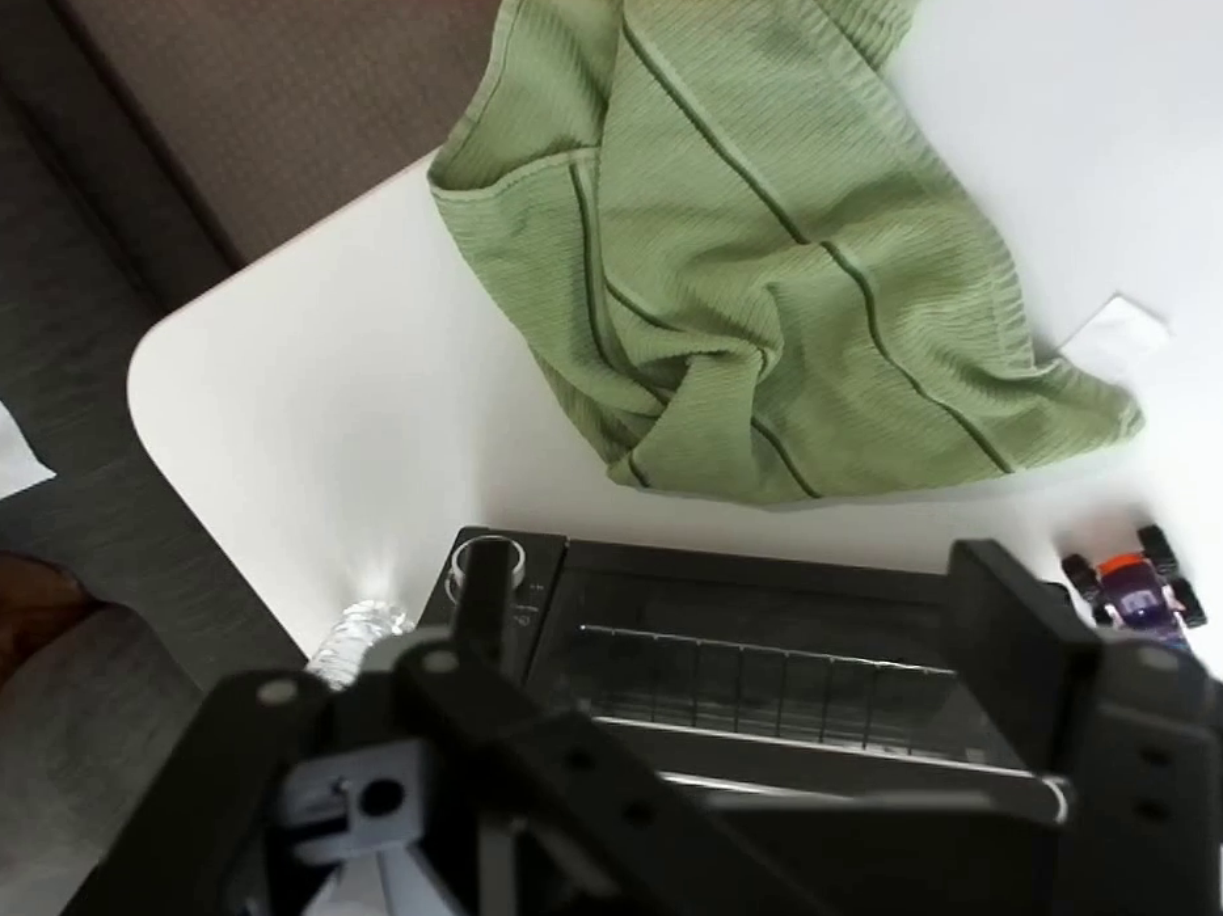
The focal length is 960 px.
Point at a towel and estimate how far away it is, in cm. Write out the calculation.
Pixel: (733, 249)
Edge pixels: (543, 370), (932, 153)
Apparent span = sqrt((932 - 543)^2 + (370 - 153)^2) = 445 px
Physical span ≈ 22.3 cm
Distance from the camera = focal length * physical span / apparent span = 960 * 22.3 / 445 = 48.1 cm
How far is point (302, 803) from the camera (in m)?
0.106
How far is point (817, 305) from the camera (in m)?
0.493
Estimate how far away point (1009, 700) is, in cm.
14.3
